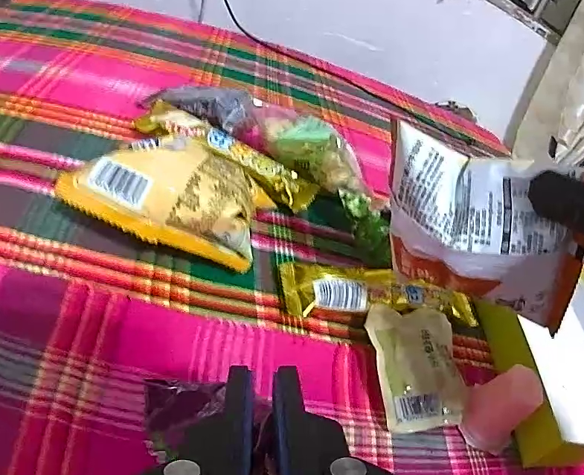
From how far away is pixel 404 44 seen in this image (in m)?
0.771

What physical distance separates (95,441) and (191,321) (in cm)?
7.7

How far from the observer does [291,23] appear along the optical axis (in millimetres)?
738

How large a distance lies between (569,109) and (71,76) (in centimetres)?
84.9

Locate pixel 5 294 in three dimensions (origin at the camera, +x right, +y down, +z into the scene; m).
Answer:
(-0.133, 0.025, 0.182)

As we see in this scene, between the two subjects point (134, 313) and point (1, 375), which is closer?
point (1, 375)

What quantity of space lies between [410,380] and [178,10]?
0.717 meters

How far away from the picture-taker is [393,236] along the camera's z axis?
0.207 metres

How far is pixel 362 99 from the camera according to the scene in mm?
556

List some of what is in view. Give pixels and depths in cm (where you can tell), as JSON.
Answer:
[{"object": "small purple wrapper", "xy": [178, 403]}, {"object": "white-and-orange snack bag", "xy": [469, 225], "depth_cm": 17.7}]

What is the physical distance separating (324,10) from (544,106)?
0.461 meters

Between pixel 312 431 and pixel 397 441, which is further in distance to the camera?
pixel 397 441

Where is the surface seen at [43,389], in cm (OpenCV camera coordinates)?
(-10.1, 6.1, 15.9)

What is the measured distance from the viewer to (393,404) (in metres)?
0.208

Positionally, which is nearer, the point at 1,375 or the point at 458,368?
the point at 1,375

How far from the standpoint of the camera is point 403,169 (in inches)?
7.43

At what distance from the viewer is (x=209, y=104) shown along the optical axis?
33.9cm

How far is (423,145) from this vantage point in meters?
0.186
